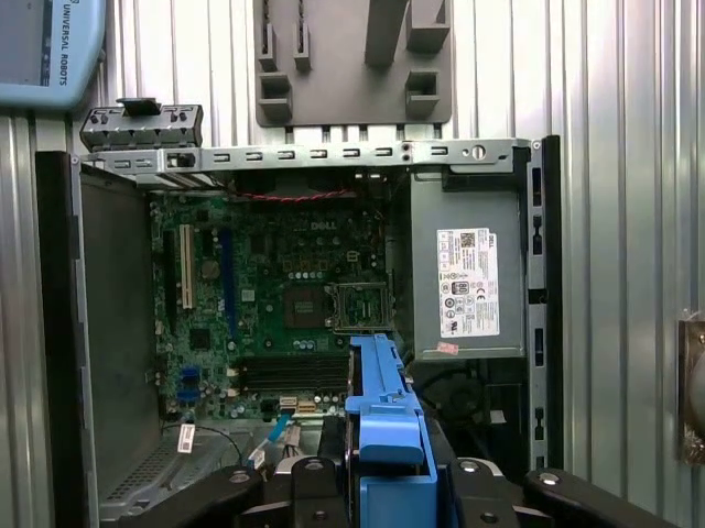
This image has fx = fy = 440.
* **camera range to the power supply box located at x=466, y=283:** 31.1 centimeters
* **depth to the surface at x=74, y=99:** 43.2 centimeters
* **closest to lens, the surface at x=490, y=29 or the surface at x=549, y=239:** the surface at x=549, y=239
